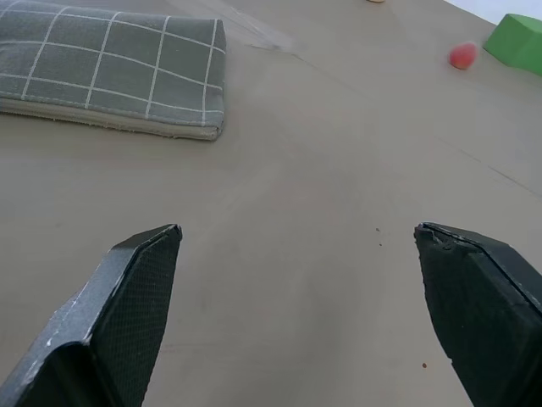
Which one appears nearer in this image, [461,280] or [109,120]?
[461,280]

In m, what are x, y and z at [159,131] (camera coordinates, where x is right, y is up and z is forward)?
(-0.079, 0.054, 0.248)

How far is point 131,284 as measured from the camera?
6.7cm

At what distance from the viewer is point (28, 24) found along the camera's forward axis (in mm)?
246

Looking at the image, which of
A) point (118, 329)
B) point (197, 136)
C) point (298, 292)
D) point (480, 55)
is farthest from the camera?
point (480, 55)

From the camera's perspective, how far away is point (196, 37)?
28.9 cm

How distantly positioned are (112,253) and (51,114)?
8.09 inches

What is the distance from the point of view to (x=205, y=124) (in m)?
0.256

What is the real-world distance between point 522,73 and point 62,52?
2.027 feet

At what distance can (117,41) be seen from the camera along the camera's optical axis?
0.256m

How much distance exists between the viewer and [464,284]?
7.3cm

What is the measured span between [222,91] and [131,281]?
0.244 m

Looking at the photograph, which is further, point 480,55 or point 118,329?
point 480,55

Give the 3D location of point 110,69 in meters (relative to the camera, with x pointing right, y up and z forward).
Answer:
(-0.116, 0.099, 0.246)

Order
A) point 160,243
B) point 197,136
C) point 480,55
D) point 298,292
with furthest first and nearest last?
point 480,55 → point 197,136 → point 298,292 → point 160,243

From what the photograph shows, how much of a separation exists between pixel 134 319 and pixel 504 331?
0.233 feet

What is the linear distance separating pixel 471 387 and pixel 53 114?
267 mm

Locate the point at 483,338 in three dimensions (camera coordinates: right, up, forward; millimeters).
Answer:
(44, -27, 67)

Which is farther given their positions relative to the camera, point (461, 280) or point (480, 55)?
point (480, 55)

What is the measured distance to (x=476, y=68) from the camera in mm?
487

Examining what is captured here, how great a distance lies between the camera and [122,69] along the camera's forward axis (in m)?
0.249

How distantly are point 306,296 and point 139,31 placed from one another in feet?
0.789

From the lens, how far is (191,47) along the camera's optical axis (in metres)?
0.282
